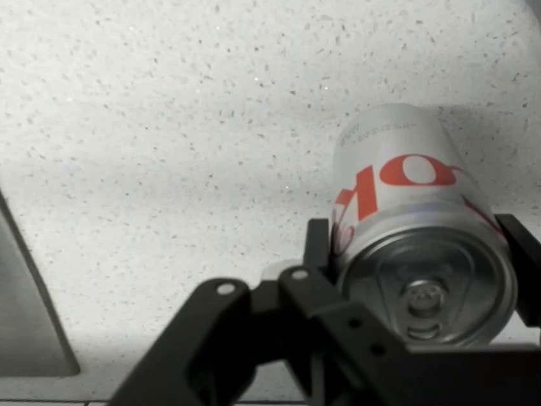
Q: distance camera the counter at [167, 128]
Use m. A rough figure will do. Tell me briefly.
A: About 0.28 m.
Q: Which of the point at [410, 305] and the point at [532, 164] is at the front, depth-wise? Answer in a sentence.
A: The point at [410, 305] is closer to the camera.
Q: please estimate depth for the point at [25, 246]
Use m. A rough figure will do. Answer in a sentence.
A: It's 0.35 m away.
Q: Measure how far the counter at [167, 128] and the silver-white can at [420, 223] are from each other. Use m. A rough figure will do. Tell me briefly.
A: Around 0.19 m.
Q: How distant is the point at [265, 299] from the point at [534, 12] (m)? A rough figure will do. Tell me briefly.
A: Looks like 0.18 m.
